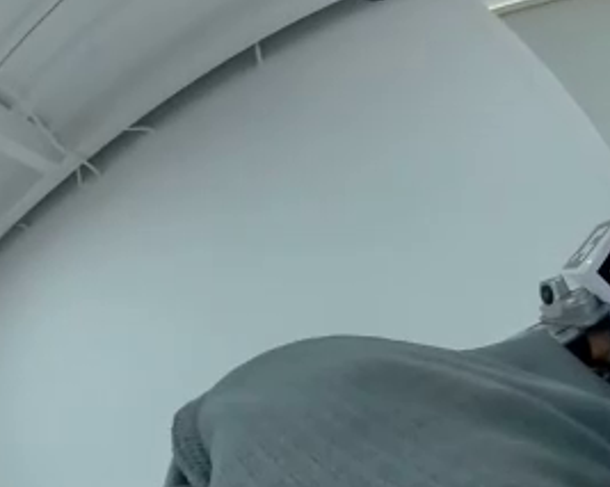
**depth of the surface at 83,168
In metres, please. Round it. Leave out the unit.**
1.75

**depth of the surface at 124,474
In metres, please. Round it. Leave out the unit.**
1.14

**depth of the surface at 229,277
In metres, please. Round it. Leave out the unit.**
1.26

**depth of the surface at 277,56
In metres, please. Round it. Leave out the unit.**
1.52

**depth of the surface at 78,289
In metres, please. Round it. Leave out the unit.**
1.52

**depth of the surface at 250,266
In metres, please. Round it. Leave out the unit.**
1.24

